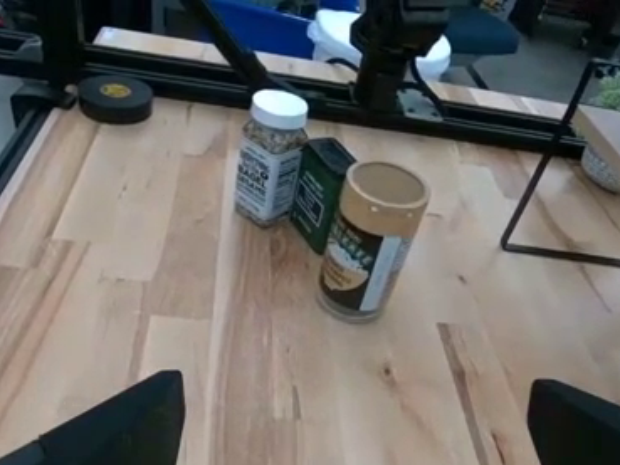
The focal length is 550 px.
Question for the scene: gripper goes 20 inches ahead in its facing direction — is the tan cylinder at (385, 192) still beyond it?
nope
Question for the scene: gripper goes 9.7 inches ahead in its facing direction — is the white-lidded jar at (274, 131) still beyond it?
yep
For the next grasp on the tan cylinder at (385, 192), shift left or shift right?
The answer is right.
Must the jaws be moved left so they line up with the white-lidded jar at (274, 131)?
yep
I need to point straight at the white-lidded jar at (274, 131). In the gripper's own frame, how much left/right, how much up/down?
The gripper should go 1.5 inches left and 1.3 inches up.
